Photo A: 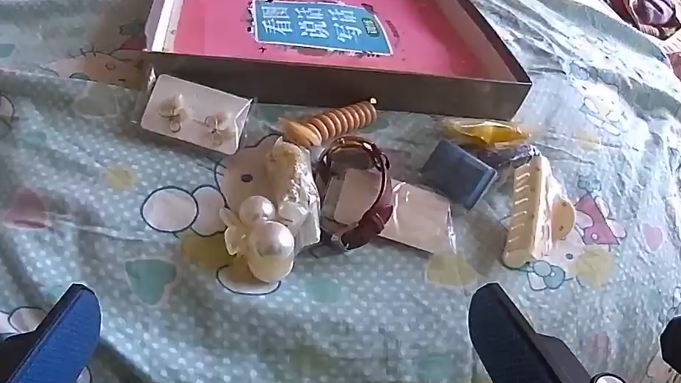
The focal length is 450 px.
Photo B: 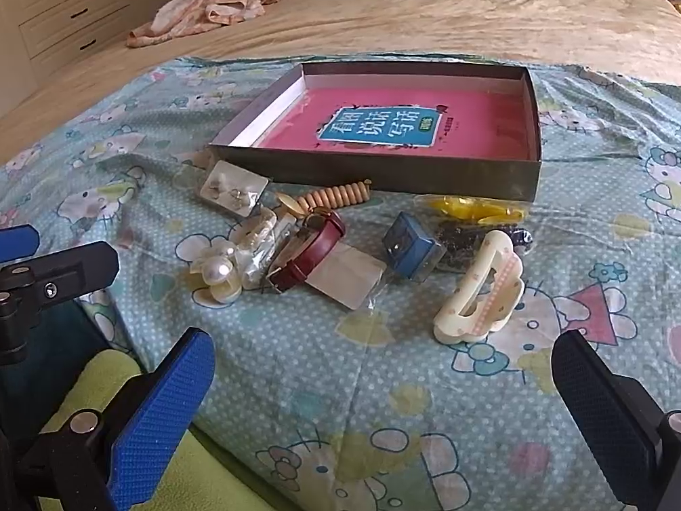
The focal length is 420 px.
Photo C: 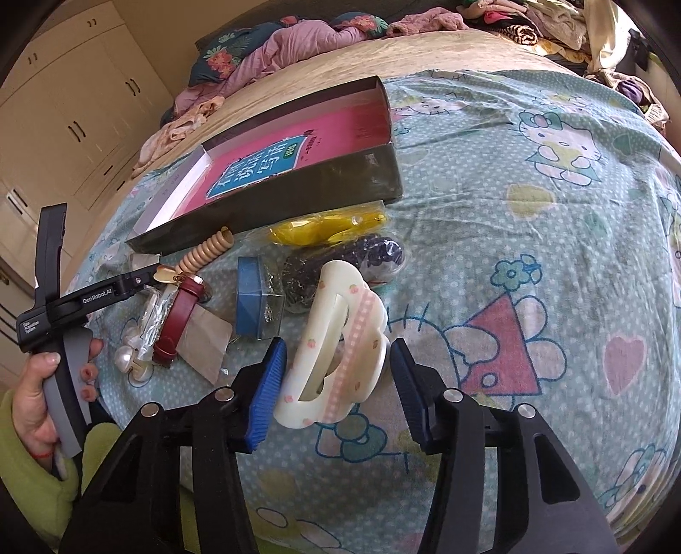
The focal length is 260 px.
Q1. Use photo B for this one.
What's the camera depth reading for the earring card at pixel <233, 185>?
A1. around 14.2 inches

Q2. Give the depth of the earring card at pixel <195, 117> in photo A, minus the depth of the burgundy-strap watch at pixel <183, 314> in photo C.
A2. 5.1 inches

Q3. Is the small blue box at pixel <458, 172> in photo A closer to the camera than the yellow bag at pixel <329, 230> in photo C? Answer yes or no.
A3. no

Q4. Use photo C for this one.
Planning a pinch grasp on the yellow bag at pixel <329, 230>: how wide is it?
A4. around 0.7 inches

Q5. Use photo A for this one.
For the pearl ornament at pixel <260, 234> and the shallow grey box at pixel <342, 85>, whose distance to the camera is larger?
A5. the shallow grey box

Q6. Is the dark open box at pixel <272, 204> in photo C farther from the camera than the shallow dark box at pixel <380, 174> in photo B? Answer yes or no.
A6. no

